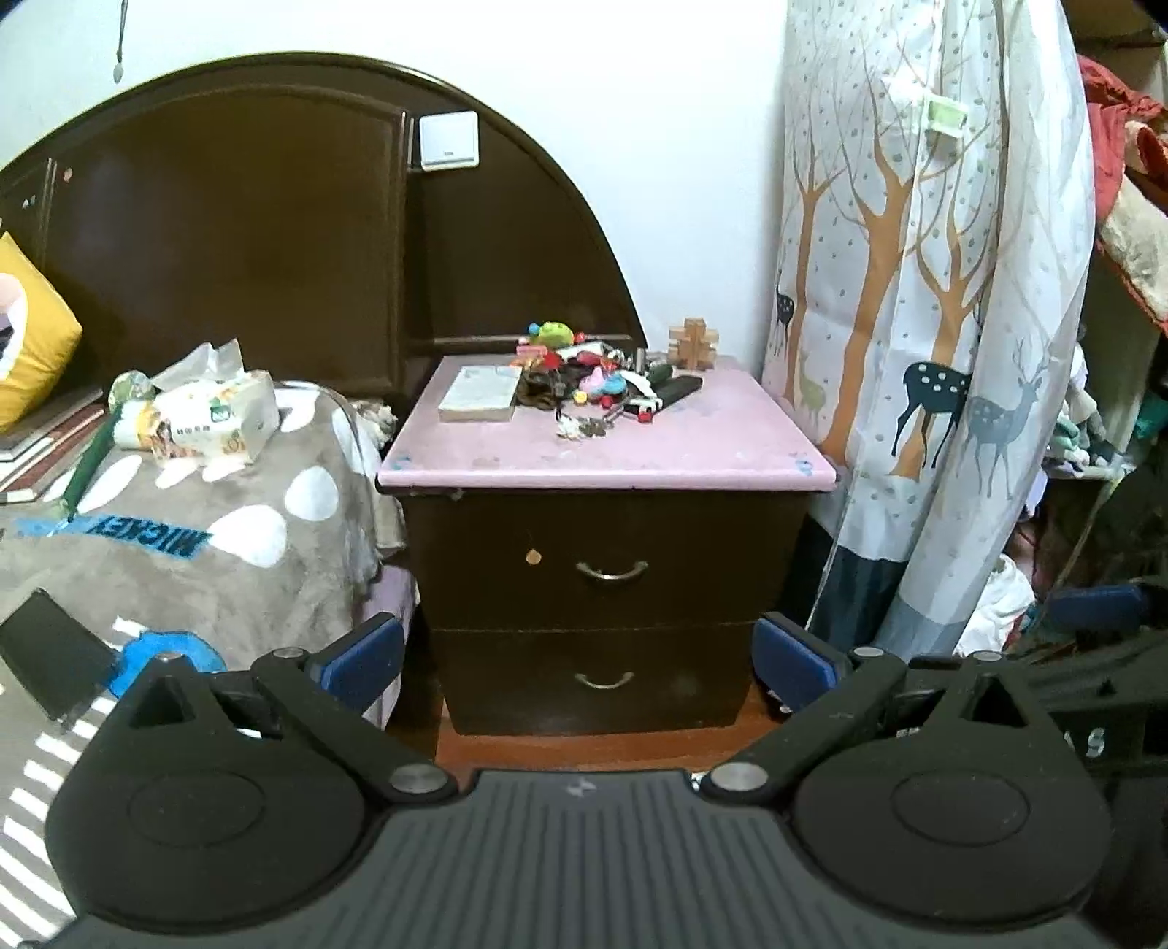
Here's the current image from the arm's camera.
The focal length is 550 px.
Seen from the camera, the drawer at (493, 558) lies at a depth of 22.8 in.
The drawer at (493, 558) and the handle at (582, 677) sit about 9.0 in from each other.
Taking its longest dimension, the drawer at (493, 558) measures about 17.0 in.
